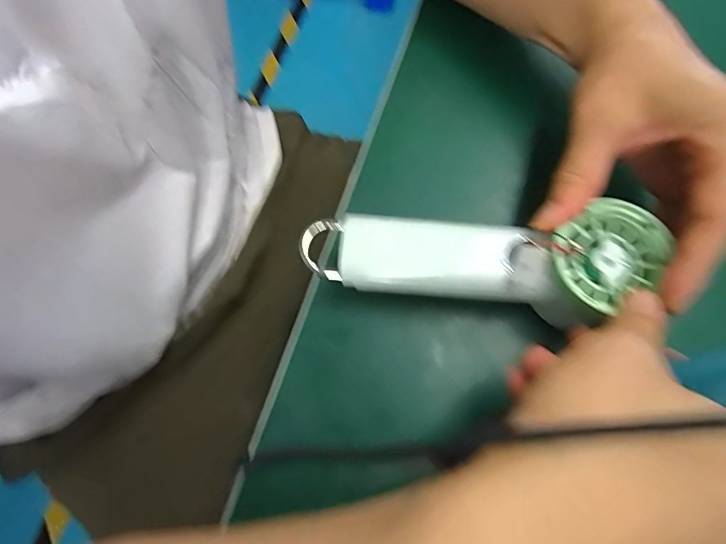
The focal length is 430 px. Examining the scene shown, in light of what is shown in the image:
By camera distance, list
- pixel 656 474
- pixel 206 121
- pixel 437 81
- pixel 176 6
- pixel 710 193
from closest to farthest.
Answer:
pixel 656 474
pixel 710 193
pixel 176 6
pixel 206 121
pixel 437 81

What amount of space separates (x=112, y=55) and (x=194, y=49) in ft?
0.214

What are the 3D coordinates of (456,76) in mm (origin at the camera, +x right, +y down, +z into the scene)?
(78, -161, 347)

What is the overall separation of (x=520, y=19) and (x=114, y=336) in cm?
33.3

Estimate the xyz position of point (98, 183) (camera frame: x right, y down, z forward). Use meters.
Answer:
(-0.144, -0.049, 0.258)

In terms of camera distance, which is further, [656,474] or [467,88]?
[467,88]

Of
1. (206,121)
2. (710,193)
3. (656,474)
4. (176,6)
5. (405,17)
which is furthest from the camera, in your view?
(405,17)

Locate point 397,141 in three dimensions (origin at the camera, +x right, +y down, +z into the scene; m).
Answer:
(0.033, -0.119, 0.392)

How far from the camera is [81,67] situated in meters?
0.244

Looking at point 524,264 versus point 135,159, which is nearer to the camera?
point 524,264

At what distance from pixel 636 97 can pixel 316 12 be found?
1.378 m

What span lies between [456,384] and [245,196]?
289 mm

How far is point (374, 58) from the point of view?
1.317 meters

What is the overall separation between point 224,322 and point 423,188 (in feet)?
0.703

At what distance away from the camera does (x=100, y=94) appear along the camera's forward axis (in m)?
0.258

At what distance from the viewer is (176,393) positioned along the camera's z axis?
1.273 ft

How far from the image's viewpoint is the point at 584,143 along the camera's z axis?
211mm

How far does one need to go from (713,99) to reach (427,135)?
0.224 metres

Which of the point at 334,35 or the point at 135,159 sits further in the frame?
the point at 334,35

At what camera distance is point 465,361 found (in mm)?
256

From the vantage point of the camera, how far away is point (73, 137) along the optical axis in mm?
233

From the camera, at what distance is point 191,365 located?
1.283ft

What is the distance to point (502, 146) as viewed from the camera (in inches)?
13.56
